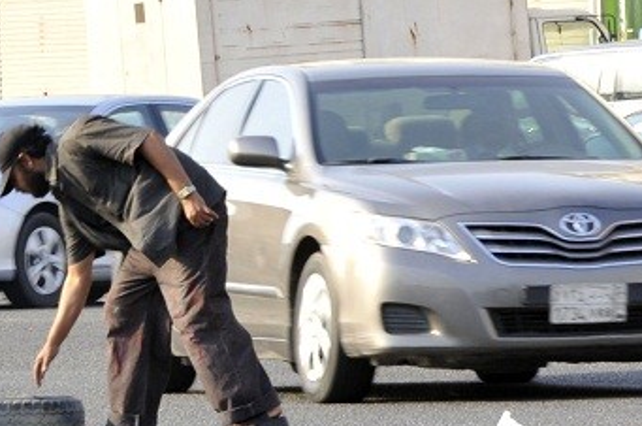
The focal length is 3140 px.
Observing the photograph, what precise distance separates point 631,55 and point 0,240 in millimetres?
7511

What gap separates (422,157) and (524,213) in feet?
3.63

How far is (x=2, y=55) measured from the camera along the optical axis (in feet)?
167

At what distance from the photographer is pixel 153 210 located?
11222mm

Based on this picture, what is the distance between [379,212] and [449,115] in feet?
3.88

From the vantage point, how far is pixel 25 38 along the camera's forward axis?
50.7 meters

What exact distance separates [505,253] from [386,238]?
49 cm

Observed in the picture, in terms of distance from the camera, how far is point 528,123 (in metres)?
14.0

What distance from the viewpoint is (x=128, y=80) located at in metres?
33.0

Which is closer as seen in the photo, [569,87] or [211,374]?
[211,374]

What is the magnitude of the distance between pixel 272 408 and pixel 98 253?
0.85 meters

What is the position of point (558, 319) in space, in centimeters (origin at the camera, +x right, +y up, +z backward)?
(95, -43, -1263)

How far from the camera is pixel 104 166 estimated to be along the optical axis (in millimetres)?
11176

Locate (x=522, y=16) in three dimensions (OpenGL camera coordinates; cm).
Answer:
(205, 200, -3197)

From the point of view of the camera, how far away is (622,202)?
42.0ft

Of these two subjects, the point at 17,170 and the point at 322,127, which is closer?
the point at 17,170

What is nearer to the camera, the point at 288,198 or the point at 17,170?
the point at 17,170

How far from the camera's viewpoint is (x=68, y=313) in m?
11.4

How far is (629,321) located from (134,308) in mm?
2243

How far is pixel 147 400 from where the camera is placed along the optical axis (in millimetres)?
11602

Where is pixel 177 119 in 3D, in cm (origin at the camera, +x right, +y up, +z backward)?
(-100, 65, -2199)
